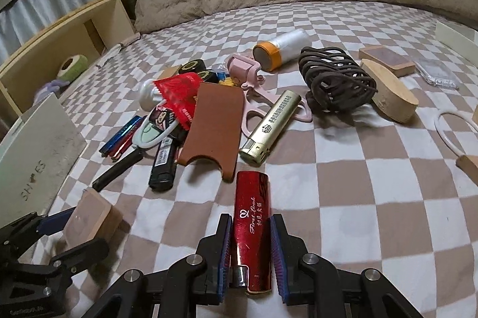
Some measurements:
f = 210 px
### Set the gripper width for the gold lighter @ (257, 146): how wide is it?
1.9 cm

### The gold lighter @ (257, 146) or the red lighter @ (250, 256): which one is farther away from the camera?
the gold lighter

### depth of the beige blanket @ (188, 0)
62.4 cm

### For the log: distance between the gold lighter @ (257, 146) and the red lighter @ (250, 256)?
8.8 cm

